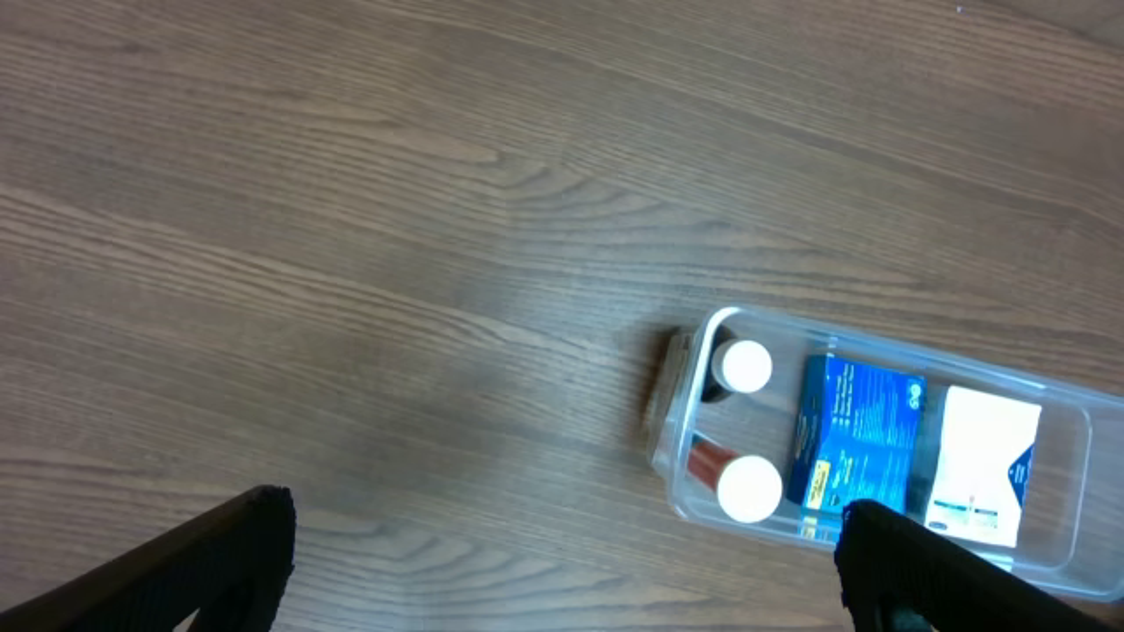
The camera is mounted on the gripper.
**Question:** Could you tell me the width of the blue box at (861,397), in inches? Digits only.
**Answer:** 3.2

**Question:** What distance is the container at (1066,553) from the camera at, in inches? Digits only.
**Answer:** 18.5

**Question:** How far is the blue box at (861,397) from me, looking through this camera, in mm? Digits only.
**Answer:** 414

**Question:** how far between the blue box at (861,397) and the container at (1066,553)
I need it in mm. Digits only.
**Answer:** 249

